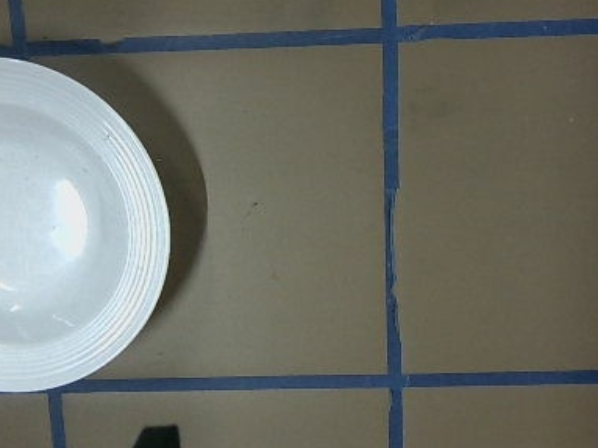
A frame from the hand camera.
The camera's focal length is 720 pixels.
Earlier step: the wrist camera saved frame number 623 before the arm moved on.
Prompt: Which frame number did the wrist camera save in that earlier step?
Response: Frame number 623

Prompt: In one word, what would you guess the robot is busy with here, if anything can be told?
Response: Unclear

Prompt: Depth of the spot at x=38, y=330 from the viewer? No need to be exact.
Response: Roughly 51 centimeters

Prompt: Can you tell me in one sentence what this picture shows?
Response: A shiny white plate with a ridged rim sits partly out of view at the left, on a brown surface marked into a grid with blue tape.

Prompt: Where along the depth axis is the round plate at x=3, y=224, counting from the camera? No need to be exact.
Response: Roughly 51 centimeters

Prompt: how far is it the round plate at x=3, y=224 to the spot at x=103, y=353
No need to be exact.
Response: Roughly 11 centimeters

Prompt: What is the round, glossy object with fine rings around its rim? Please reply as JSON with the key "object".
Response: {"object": "plate"}

